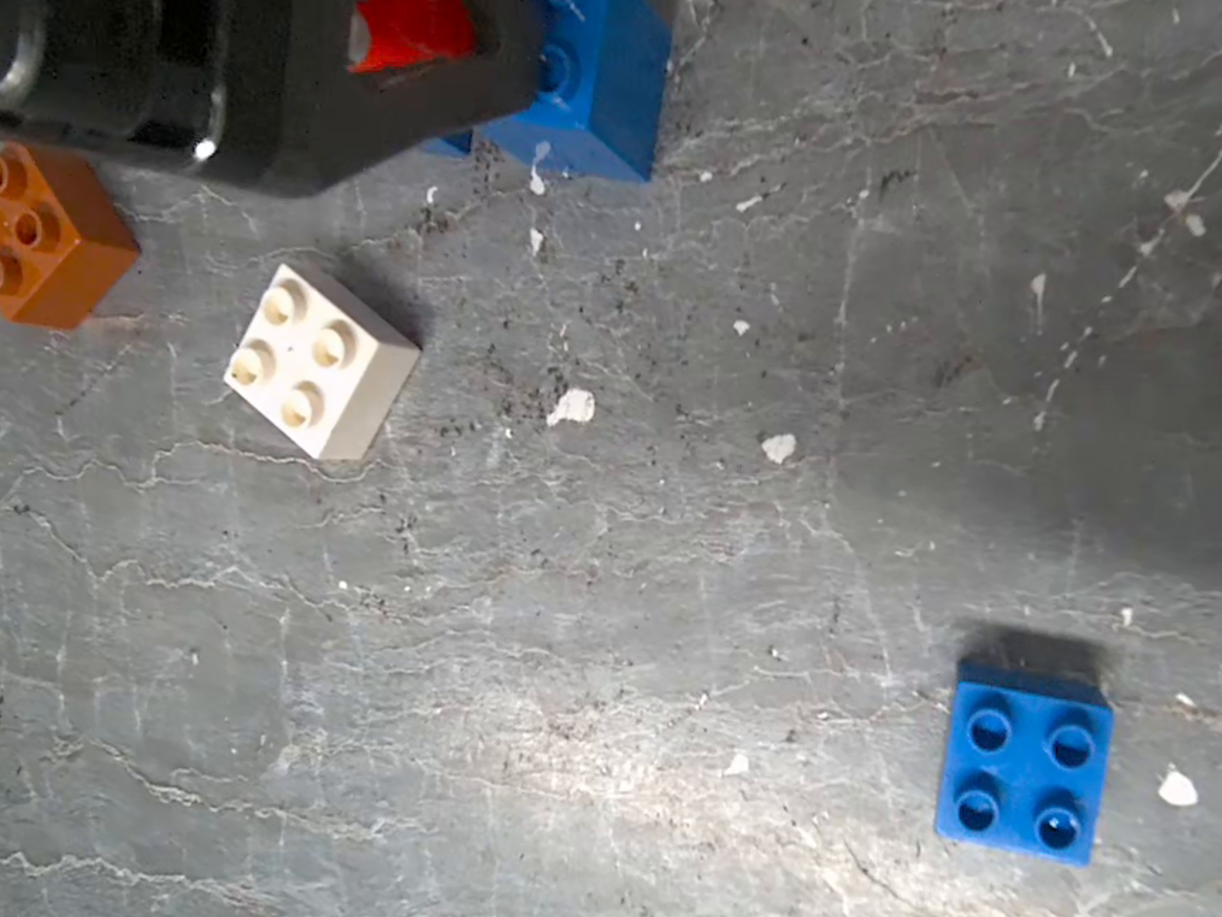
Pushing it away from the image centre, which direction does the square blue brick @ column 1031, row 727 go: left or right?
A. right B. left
A.
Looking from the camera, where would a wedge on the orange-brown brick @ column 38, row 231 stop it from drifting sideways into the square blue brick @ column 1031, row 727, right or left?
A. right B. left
A.
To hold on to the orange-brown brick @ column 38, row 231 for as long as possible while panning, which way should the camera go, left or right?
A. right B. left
B.
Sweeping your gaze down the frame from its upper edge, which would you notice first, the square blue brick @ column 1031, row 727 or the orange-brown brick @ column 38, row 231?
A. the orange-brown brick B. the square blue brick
A.
